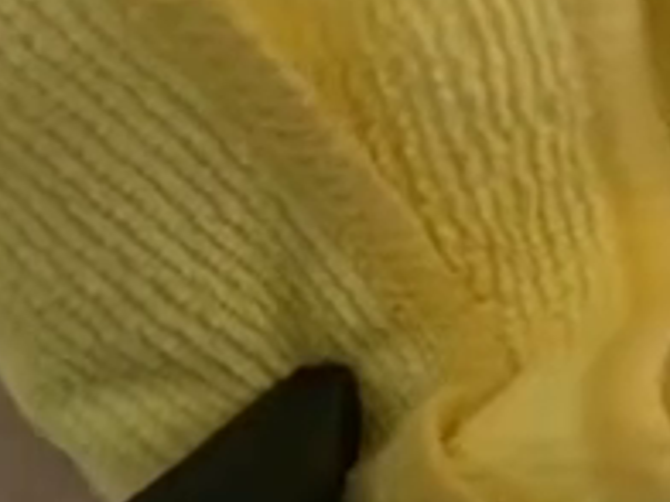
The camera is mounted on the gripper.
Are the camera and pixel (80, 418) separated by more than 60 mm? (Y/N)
Y
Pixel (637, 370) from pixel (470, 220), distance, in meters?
Approximately 0.020 m.
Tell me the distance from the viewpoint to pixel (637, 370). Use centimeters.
Roughly 8.9 cm.
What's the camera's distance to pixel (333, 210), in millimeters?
The camera is 96 mm from pixel (333, 210).
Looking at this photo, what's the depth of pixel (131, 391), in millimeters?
Its depth is about 104 mm.
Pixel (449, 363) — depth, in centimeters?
The depth is 9.6 cm.
